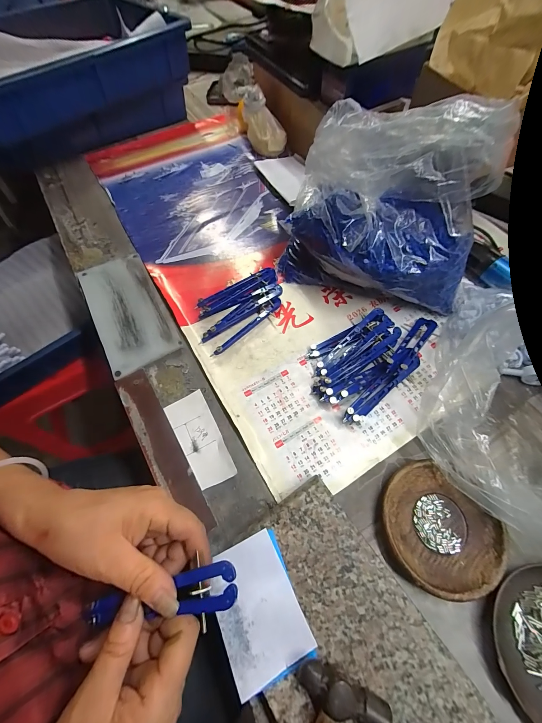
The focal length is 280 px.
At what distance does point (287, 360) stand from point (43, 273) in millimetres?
641

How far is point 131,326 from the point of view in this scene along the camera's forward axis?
379mm

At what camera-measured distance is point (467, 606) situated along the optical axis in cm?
25.4

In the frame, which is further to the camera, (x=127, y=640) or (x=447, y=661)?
(x=447, y=661)

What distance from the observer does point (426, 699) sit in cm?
20.9

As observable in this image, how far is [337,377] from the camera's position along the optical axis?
1.094ft

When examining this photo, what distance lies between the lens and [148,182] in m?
0.548

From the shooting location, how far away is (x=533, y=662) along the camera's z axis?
23.0 cm

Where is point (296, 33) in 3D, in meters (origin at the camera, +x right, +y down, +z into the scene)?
(0.040, -0.510, 0.435)

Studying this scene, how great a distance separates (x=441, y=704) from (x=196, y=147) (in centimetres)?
85.7

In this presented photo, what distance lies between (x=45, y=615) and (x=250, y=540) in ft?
0.508

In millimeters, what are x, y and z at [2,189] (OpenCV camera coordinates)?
(-1325, -850, 1383)

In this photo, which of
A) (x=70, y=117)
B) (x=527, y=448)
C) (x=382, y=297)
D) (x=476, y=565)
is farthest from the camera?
(x=70, y=117)

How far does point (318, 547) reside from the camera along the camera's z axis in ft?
0.827

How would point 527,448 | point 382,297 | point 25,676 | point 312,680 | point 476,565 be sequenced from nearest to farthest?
point 25,676 → point 312,680 → point 476,565 → point 527,448 → point 382,297

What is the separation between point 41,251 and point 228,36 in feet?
2.327

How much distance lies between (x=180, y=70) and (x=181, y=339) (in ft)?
1.987

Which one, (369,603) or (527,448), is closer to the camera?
(369,603)

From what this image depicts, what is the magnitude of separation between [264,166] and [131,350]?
0.450 metres

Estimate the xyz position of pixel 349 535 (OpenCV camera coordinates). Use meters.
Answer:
(0.072, 0.159, 0.257)

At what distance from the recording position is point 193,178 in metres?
0.552

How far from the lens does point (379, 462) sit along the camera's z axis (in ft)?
1.005

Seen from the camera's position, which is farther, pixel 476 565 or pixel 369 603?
pixel 476 565
